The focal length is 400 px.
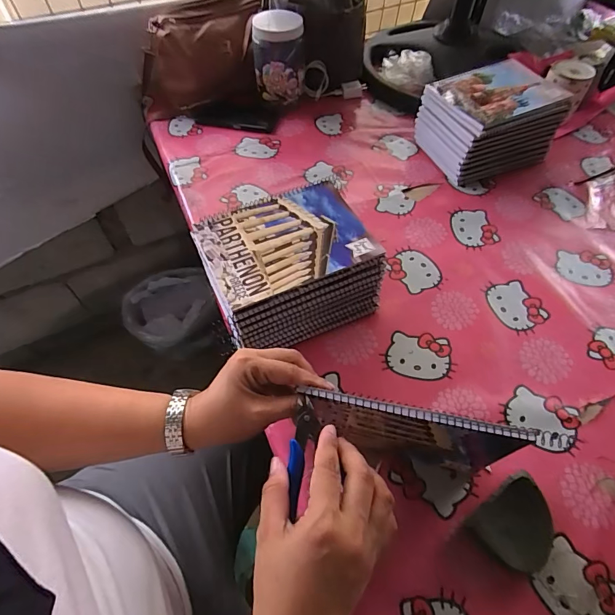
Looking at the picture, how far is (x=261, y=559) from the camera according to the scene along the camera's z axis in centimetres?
26.5

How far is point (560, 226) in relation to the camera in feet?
2.14

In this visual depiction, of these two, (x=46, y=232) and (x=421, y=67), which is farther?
(x=46, y=232)

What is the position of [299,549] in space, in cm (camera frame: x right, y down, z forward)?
(-0.5, 15.6, 25.5)

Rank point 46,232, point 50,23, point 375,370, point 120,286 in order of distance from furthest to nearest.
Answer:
1. point 120,286
2. point 46,232
3. point 50,23
4. point 375,370

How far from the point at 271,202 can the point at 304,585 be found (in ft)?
1.38

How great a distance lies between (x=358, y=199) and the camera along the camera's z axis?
68.7 cm

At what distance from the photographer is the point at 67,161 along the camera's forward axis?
899mm

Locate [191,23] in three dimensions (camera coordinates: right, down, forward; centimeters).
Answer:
(-22.3, -54.7, 76.1)

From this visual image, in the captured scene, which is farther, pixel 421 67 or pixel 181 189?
pixel 421 67

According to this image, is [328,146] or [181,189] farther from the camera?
[328,146]

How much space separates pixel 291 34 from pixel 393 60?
0.942 feet

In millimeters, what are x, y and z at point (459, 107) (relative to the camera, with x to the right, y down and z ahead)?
(244, -323, 637)

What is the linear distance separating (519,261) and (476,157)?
0.20m

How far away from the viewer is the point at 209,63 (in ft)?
2.57

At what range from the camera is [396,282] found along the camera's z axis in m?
0.59

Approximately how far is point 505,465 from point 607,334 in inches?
9.74

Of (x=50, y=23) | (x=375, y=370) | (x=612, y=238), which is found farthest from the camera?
(x=50, y=23)

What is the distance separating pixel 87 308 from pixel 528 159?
1.20 m

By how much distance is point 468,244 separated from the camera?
0.63 metres

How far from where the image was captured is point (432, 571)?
1.279ft

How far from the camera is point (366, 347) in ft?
1.74

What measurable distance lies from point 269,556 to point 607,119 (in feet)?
3.26
